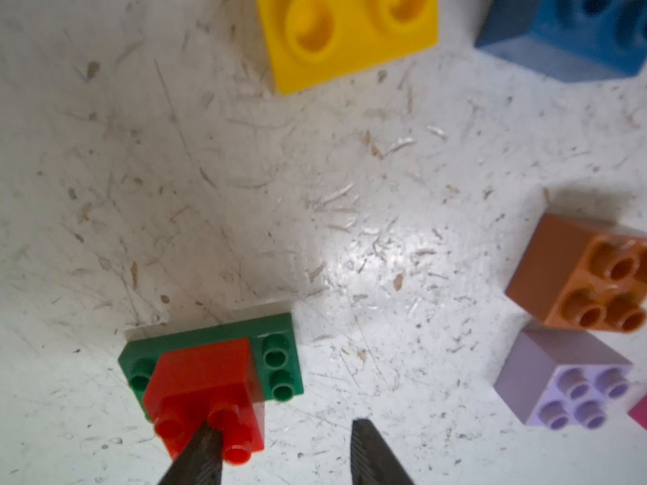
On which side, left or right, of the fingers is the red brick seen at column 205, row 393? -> left
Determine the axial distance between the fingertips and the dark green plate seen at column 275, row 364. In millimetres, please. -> 18 mm
